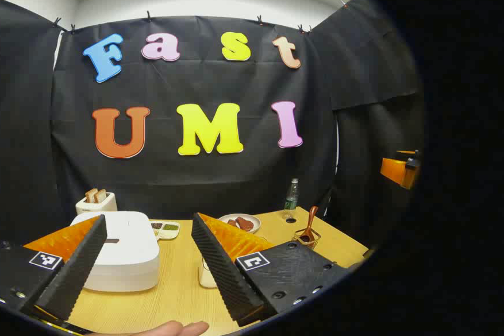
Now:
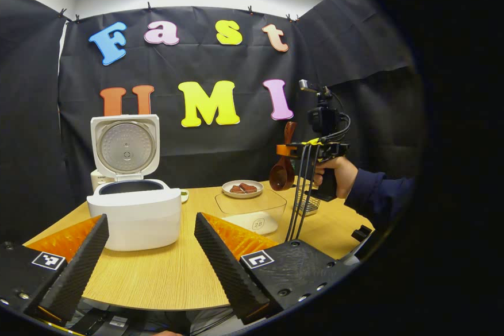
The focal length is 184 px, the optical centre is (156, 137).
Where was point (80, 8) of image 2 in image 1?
[79, 16]
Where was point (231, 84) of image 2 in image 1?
[236, 107]
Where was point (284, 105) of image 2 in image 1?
[293, 132]
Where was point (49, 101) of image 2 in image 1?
[39, 121]
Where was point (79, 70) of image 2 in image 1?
[72, 87]
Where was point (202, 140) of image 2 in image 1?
[200, 170]
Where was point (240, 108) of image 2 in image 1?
[244, 134]
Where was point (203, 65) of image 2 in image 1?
[206, 84]
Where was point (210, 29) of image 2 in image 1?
[214, 42]
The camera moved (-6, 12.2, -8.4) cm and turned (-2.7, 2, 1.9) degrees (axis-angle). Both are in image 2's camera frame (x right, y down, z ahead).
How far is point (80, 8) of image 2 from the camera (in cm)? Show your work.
In image 1: (79, 16)
Lens distortion: too large to triangulate
Estimated depth ≈ 110.0 cm
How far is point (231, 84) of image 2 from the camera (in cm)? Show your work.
In image 1: (236, 107)
Lens distortion: too large to triangulate
Estimated depth ≈ 102.0 cm
